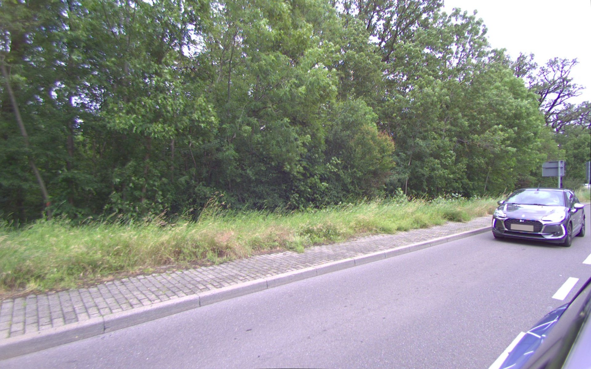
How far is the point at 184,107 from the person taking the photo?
9.54m

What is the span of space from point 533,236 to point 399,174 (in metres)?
11.5

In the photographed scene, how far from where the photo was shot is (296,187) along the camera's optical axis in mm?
13940

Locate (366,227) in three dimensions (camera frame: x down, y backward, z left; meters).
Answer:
(1.25, -8.51, -2.08)

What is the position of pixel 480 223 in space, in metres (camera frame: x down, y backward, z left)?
(1.45, -10.81, -6.67)

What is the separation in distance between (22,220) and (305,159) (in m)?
11.3

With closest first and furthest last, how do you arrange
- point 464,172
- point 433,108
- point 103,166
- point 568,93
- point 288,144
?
point 288,144 < point 103,166 < point 433,108 < point 464,172 < point 568,93

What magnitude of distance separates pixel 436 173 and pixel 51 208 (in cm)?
1975

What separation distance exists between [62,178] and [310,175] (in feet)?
31.5

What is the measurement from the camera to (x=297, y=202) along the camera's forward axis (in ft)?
47.4

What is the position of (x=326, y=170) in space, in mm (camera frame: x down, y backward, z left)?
(-470, -14786, -1689)

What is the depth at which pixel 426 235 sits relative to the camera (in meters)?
8.20

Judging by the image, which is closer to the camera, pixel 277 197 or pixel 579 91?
pixel 277 197

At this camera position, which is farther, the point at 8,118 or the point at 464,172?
the point at 464,172

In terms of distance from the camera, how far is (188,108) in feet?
31.9

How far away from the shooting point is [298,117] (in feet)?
39.8

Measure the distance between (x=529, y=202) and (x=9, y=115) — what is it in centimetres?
1563

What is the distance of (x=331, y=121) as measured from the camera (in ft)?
50.1

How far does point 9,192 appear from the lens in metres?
11.2

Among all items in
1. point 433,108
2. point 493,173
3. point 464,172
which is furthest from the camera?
point 493,173

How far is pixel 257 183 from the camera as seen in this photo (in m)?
12.8

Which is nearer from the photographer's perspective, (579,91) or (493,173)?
(493,173)

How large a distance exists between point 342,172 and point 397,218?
591 cm
